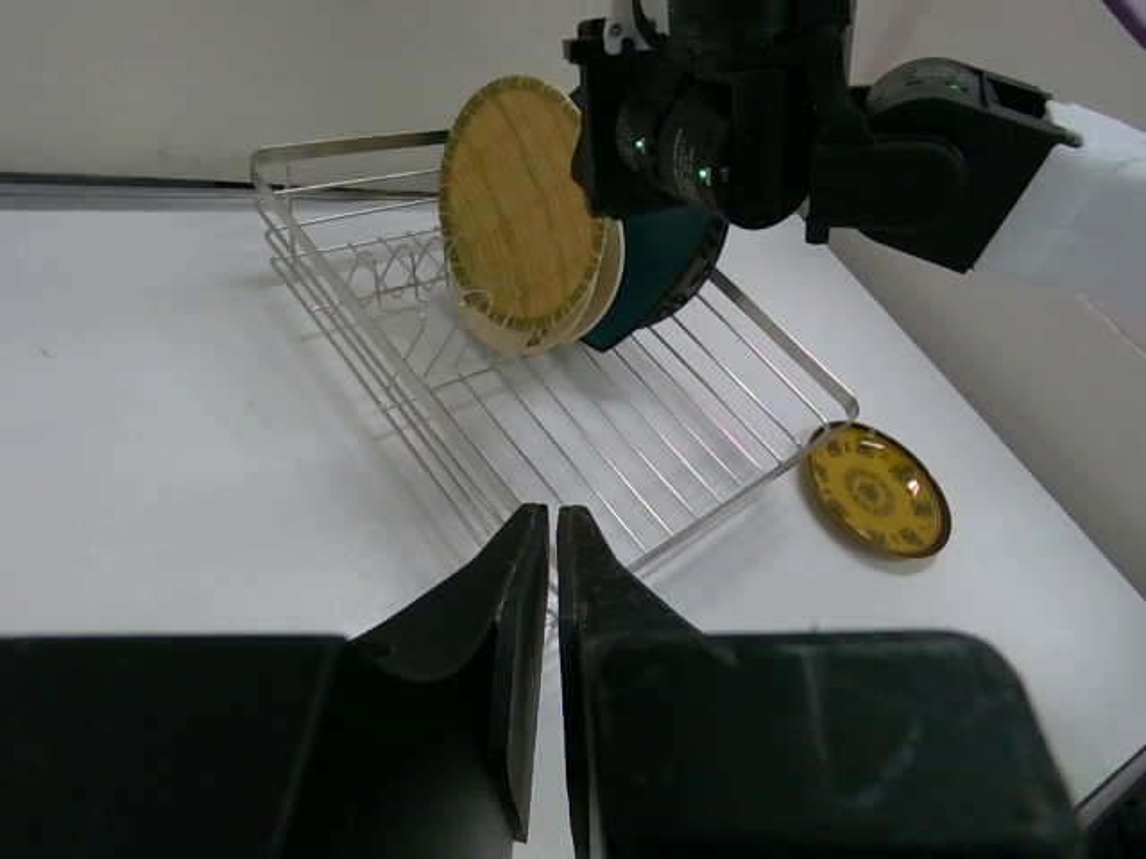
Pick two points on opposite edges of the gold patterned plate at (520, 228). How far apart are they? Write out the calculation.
Physical span ≈ 19.3 cm
Edge pixels: (490, 83), (550, 346)
Span in pixels = √((550 - 490)² + (346 - 83)²) = 270 px
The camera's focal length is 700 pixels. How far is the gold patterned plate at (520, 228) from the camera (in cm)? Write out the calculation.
Depth = focal length · physical span / span in pixels = 700 · 19.3 / 270 = 50.0 cm
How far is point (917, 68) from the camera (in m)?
0.28
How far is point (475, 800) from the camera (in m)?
0.07
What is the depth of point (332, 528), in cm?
45.0
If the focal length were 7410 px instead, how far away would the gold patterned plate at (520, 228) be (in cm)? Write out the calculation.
Depth = focal length · physical span / span in pixels = 7410 · 19.3 / 270 = 529.7 cm
